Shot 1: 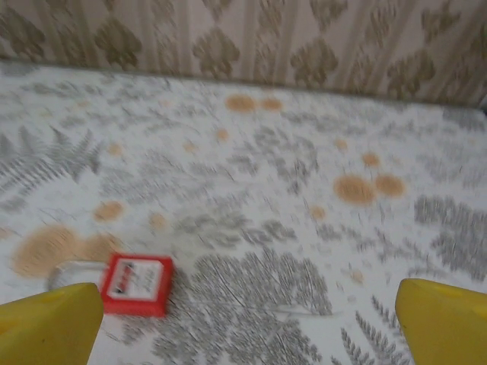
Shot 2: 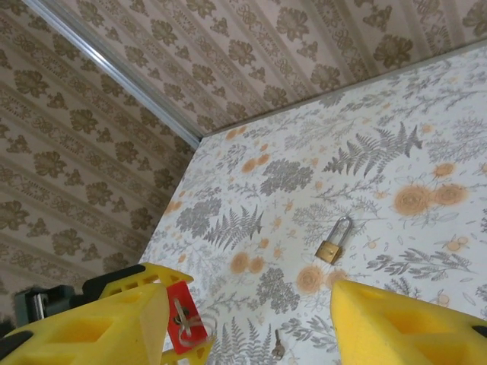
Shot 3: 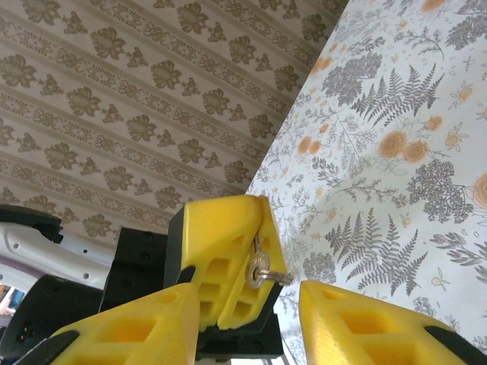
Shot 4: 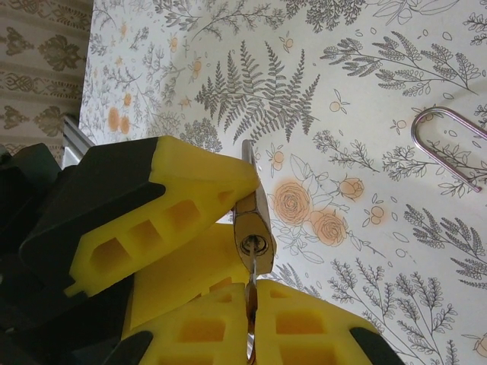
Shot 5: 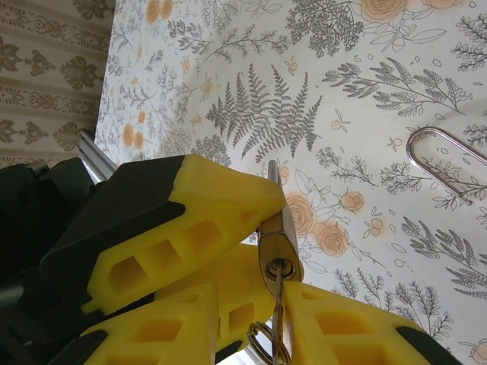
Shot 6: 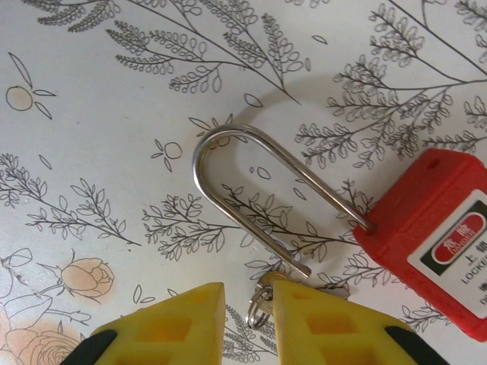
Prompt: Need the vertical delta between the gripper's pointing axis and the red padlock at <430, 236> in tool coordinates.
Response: 2.4 cm up

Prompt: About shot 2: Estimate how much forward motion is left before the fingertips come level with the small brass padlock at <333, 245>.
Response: 26.4 cm

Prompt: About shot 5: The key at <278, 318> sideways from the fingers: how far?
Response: 0.9 cm right

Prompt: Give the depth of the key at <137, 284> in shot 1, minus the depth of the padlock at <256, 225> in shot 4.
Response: 10.6 cm

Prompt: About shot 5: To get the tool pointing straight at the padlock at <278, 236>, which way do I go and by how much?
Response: 0.9 cm right / 1.9 cm up

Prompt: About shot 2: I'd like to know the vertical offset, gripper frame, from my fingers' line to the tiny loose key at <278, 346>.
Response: 29.0 cm down

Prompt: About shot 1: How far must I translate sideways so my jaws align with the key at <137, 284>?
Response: 7.5 cm left

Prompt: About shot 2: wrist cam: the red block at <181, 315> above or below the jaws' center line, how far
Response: 7.8 cm down

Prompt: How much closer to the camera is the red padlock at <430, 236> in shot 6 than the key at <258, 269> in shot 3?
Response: 4.6 cm

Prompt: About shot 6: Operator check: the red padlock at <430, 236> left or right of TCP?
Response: right

